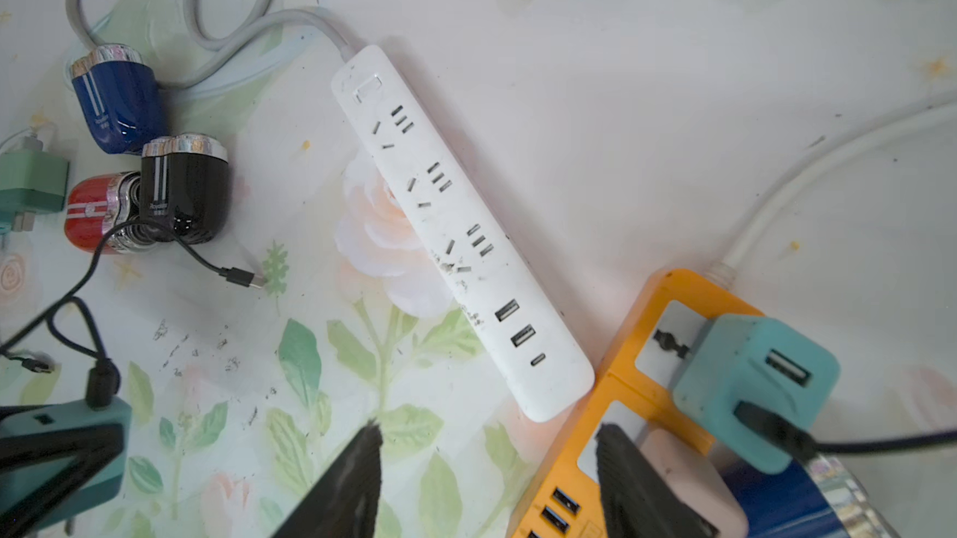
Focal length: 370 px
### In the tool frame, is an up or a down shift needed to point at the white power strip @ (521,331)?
down

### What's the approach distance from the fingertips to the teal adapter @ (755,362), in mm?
24

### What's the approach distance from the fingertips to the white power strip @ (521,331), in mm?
82

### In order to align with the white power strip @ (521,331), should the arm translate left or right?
right

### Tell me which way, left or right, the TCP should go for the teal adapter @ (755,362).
right

